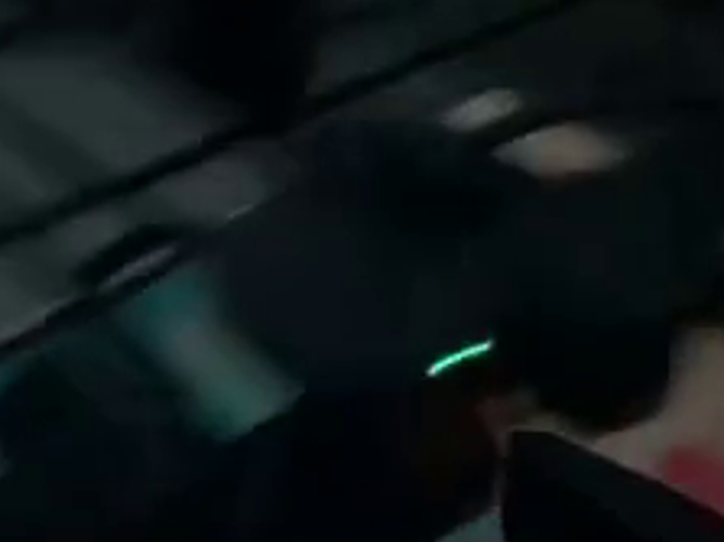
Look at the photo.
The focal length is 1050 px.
How far from the surface at column 342, row 329 is the surface at column 14, row 4?
A) 1.78 m
B) 3.08 m
B) 3.08 m
Say which is nearer to the lens: the surface at column 342, row 329 or the surface at column 462, row 491.
A) the surface at column 342, row 329
B) the surface at column 462, row 491
A) the surface at column 342, row 329
How distant is the surface at column 462, row 491 from the surface at column 102, row 40?
A) 2.89 m
B) 10.34 m
C) 5.47 m
D) 1.53 m
A) 2.89 m
